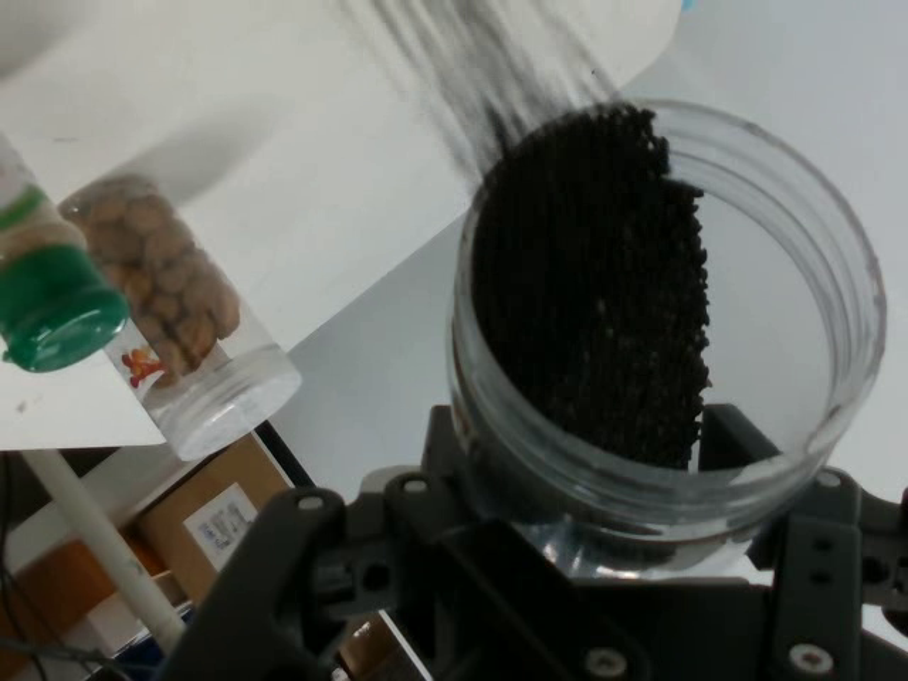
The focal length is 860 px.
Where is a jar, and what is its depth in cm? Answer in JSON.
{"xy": [206, 369], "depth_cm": 36.8}
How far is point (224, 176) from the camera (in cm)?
45.3
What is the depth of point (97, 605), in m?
1.18
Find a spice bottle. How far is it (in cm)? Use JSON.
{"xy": [61, 311], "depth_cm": 24.9}
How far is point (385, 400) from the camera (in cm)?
114.4
